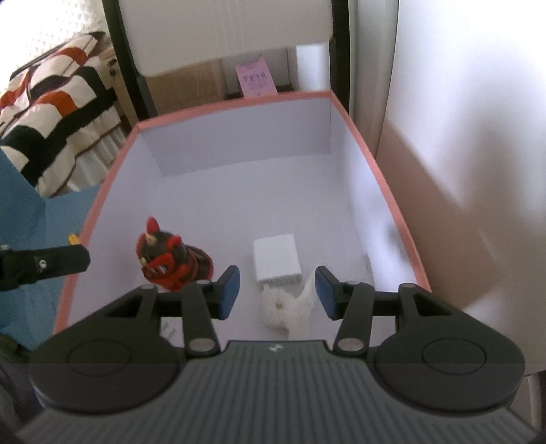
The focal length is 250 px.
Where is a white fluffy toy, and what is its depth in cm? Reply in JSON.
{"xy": [285, 307], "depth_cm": 23.4}
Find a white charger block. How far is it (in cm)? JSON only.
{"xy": [277, 260], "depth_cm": 26.2}
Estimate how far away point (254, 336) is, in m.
0.241
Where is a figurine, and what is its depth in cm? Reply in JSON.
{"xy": [167, 259], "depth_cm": 22.3}
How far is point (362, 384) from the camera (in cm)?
4.2
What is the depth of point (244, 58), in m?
1.100
